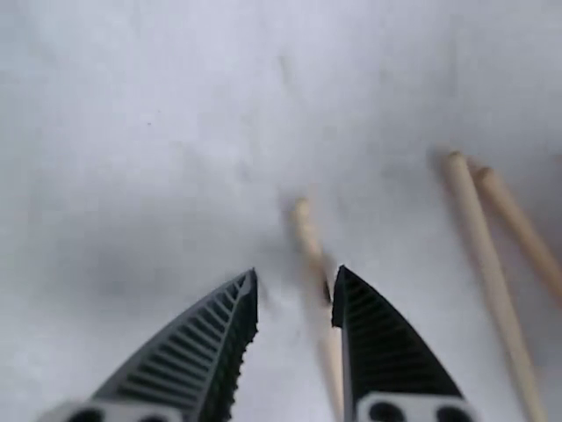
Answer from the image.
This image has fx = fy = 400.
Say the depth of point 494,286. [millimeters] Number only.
129
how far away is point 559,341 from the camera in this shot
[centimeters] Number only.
13.8
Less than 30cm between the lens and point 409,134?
Yes
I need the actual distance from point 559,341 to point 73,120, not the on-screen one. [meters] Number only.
0.173
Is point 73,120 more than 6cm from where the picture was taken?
Yes
